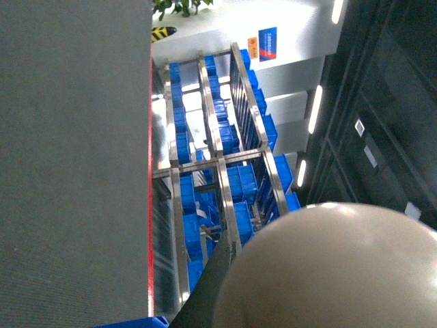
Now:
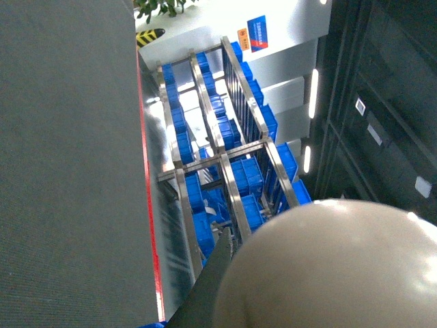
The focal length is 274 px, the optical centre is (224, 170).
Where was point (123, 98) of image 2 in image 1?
[135, 90]
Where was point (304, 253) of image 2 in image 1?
moved
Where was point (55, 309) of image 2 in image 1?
[54, 292]
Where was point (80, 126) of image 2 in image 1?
[94, 111]
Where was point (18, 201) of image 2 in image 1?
[30, 177]
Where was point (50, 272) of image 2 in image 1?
[53, 254]
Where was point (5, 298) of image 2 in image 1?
[8, 274]
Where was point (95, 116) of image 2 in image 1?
[108, 103]
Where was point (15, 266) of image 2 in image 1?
[21, 243]
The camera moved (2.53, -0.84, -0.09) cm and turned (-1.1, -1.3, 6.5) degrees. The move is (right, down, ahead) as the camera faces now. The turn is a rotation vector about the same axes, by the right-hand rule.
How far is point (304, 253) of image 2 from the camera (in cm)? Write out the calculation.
Same point in image 1: it moved, so can't triangulate
Estimated depth ≈ 7.3 cm
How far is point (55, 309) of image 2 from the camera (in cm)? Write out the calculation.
Same point in image 1: (54, 292)
Lens distortion: small
Without the rotation = (54, 292) rotated by (1.1, 1.3, -6.5) degrees = (78, 302)
Shift in x = 78 − 55 = 23 px
Pixels from centre = 78 − 224 = -146 px
Depth = (focal length × move right − pixels from centre × move ahead) / shift = (274 × 2.53 − (-146) × (-0.09)) / 23 = (693.22 − 13.14) / 23 = 680.08 / 23 = 29.6 cm
